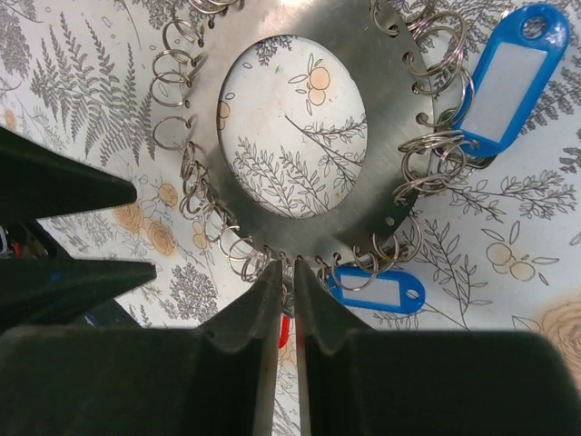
When point column 339, row 412 and point column 34, row 229 are compared by distance to the camera, the closer is point column 339, row 412.
Of point column 561, row 302 and point column 286, row 121, the one in front from the camera's view is point column 561, row 302.
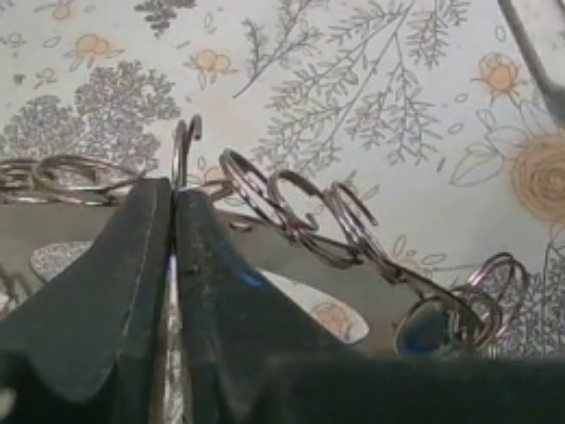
When point column 201, row 246 and point column 66, row 105 are compared by distance to the camera, the closer is point column 201, row 246.
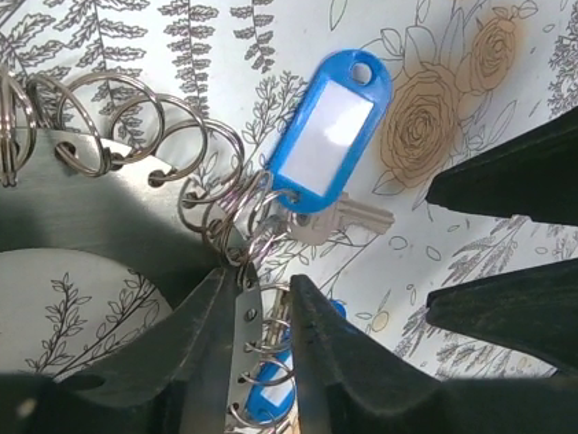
When point column 6, row 254 and point column 470, row 44 are compared by distance to the camera, the closer is point column 6, row 254.
